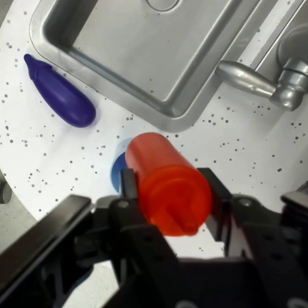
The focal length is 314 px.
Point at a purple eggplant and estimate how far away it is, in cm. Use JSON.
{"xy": [65, 96], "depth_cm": 28.5}
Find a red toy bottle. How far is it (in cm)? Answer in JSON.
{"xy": [169, 188], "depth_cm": 14.0}
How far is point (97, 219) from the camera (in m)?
0.126
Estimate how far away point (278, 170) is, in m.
0.325
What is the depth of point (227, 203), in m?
0.131
